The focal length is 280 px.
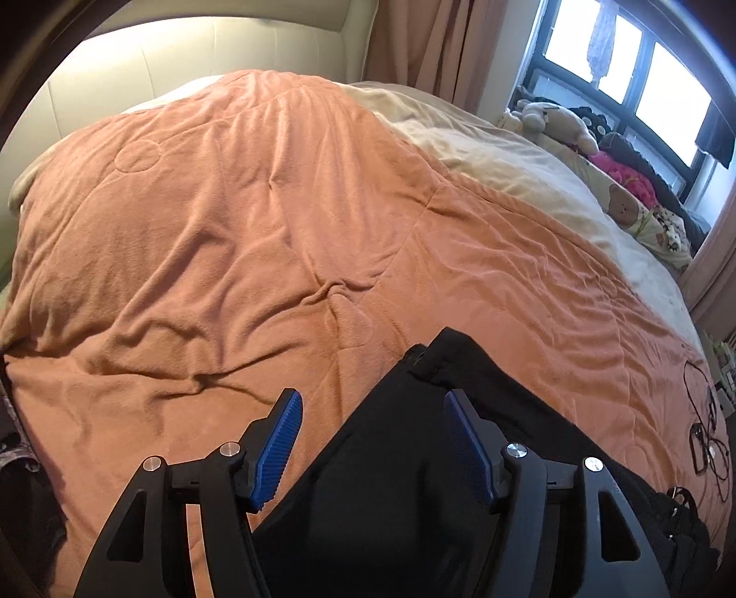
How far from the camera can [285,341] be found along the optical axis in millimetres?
216

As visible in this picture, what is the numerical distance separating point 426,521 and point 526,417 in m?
0.104

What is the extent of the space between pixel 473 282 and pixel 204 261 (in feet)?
0.943

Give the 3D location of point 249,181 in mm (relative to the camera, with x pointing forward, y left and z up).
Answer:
(280, 141, 156)

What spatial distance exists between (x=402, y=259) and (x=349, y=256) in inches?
2.53

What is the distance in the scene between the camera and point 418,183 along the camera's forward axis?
41.0 centimetres

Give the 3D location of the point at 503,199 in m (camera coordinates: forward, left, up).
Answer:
(0.455, -0.251, 0.217)

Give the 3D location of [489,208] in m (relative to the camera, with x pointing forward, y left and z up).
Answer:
(0.430, -0.205, 0.184)

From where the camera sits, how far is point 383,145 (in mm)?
411

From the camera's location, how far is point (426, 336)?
245 mm

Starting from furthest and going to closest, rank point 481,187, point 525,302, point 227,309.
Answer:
point 481,187 → point 525,302 → point 227,309

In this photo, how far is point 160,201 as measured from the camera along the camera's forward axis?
0.187 meters

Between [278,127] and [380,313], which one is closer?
[380,313]

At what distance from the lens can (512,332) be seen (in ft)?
0.899

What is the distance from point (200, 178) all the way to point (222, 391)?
205 mm

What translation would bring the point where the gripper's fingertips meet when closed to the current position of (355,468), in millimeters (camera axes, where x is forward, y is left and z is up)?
(34, 10, -65)

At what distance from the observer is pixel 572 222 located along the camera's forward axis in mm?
449

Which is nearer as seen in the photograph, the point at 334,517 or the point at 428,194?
the point at 334,517

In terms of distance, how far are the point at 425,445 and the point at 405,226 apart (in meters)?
0.290

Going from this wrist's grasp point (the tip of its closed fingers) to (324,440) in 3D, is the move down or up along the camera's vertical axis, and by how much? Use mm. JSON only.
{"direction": "down", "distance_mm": 50}

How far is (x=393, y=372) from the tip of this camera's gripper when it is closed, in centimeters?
8.1

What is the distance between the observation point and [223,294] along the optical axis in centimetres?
21.1

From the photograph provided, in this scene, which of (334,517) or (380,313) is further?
(380,313)

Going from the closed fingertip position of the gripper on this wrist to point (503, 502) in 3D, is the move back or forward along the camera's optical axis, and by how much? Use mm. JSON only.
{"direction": "back", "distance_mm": 74}

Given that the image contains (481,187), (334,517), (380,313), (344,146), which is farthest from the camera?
(481,187)

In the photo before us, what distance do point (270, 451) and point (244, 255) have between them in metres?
0.209

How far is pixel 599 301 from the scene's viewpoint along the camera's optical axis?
35.9 centimetres
